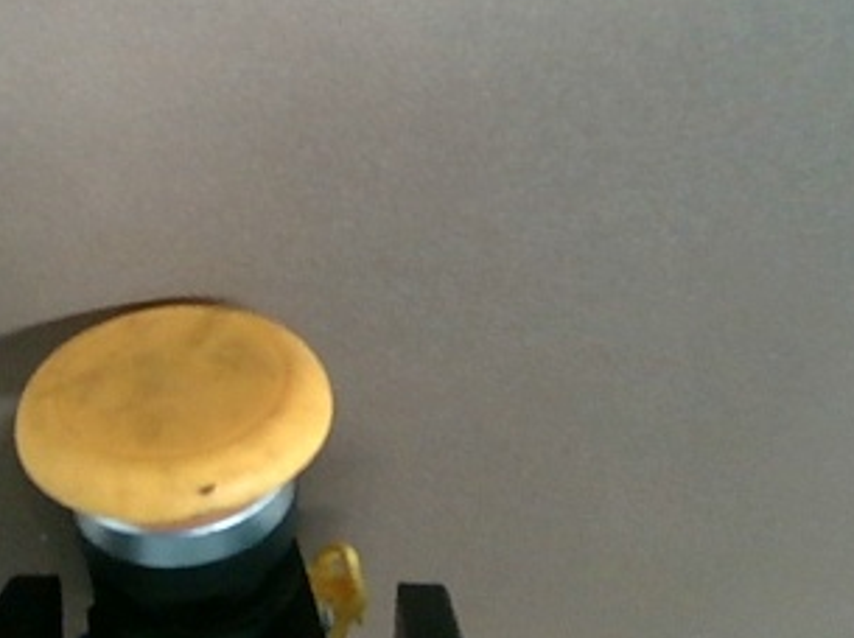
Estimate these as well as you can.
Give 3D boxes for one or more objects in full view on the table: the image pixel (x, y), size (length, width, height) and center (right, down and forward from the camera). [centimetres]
- yellow push button switch: [161, 415]; [3.8, 1.5, 2.9]; [-3.2, 1.0, 13.6] cm

